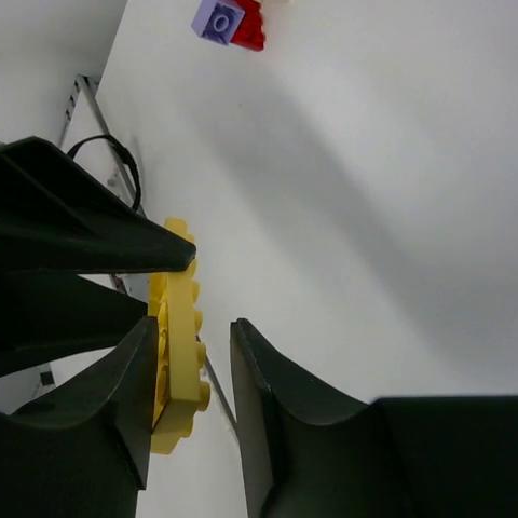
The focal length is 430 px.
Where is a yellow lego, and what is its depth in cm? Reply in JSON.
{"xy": [183, 396], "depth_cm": 12.2}
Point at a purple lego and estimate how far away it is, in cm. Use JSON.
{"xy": [219, 16], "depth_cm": 34.6}
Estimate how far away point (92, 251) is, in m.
0.144
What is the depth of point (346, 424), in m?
0.041
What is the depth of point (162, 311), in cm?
15.2
